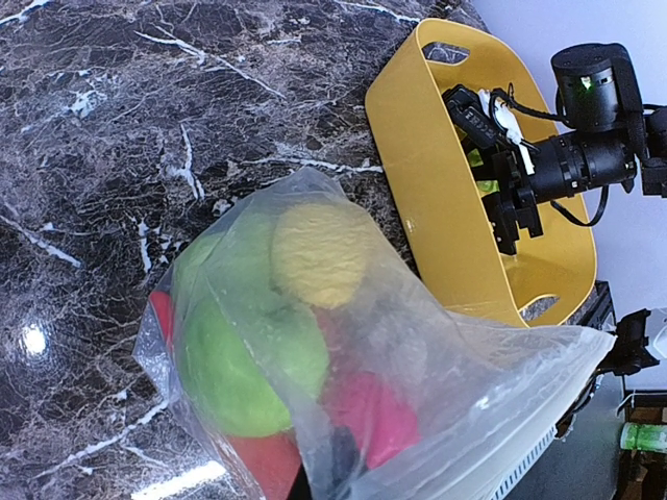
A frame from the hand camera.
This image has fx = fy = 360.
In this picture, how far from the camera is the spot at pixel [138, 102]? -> The camera is 265 millimetres from the spot at pixel [138, 102].
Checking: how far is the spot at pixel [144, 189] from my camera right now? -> It's 257 millimetres away.
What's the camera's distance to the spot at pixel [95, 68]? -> 250 millimetres or so.
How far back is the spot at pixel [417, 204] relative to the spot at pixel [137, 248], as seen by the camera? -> Approximately 72 millimetres.
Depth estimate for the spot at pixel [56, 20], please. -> The depth is 235 millimetres.
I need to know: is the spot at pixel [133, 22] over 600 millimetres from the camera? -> no
